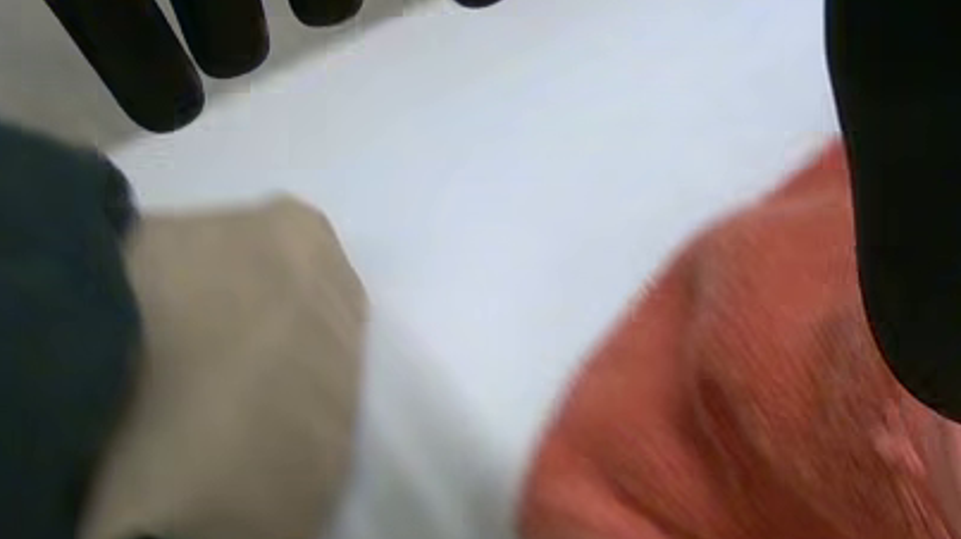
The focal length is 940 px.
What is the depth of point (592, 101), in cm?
44.6
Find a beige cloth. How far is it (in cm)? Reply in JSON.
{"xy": [227, 463], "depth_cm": 25.8}
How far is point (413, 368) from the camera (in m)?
0.32
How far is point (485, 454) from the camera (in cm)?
27.5
